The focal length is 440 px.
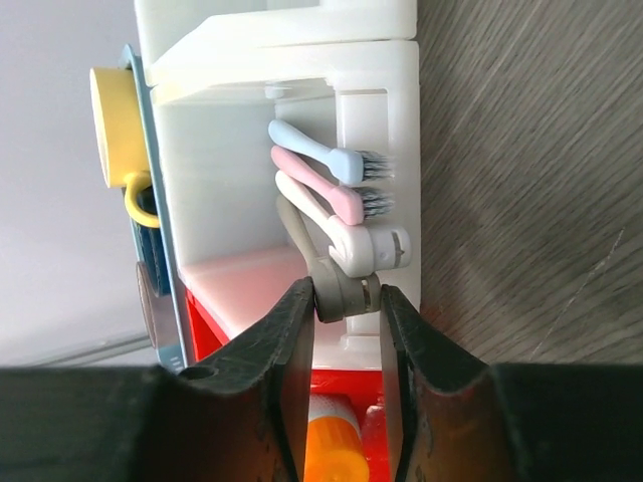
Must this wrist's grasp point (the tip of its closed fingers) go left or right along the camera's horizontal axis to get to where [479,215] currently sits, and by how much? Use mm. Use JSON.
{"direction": "right", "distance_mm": 52}

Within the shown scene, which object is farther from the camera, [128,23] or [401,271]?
[128,23]

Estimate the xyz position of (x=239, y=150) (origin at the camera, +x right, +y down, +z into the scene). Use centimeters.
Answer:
(-5.3, -5.9, 28.8)

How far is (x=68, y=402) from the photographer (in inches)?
1.32

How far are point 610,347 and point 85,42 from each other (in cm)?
50.4

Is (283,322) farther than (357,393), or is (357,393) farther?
(357,393)

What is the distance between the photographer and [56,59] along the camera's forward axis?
0.45m

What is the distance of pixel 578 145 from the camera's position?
124 millimetres

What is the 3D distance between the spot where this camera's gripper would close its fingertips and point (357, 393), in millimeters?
52

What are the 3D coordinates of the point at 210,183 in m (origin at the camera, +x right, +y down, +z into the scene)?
(-0.070, -0.037, 0.285)

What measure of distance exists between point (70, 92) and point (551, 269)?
51.2 cm

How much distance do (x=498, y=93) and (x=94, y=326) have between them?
3.192ft

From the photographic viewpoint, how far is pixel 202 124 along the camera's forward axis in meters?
0.27

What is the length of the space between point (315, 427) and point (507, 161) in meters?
0.12

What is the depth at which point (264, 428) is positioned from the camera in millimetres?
65

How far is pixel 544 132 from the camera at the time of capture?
133mm

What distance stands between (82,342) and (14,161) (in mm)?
562

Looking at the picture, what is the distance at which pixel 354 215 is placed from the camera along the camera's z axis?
0.438 ft

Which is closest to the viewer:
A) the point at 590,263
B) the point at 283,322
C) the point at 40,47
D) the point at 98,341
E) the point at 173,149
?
the point at 283,322

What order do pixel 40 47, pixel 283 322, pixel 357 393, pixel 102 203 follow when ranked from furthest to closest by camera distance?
1. pixel 102 203
2. pixel 40 47
3. pixel 357 393
4. pixel 283 322

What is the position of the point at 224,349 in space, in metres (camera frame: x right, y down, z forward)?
(-0.019, 0.022, 0.090)

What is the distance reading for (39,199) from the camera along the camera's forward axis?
58.9cm

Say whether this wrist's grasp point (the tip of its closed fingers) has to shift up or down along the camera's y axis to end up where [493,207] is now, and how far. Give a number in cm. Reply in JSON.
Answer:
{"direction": "up", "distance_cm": 3.0}

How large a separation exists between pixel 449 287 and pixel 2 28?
0.46 m

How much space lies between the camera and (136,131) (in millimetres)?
289

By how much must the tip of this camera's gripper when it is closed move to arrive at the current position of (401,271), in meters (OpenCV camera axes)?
(0.020, -0.006, 0.007)
